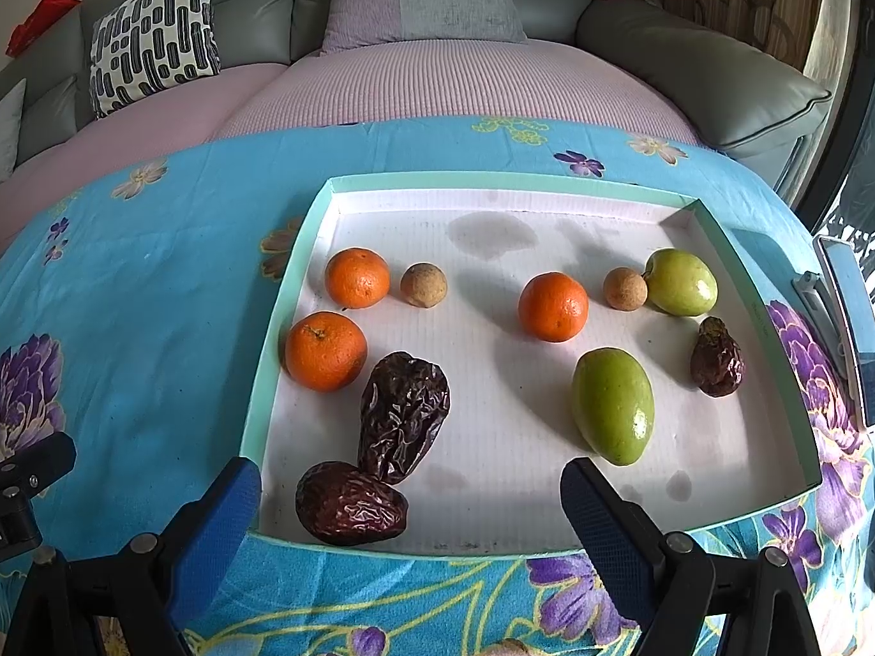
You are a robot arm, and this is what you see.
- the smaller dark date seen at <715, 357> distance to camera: 15.6cm.
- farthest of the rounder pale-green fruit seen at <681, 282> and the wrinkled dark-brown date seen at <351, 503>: The rounder pale-green fruit.
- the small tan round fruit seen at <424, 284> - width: 2.5cm.
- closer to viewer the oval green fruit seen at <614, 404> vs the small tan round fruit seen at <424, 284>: The oval green fruit.
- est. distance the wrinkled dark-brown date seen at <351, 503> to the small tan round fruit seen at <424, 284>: 11.5cm.
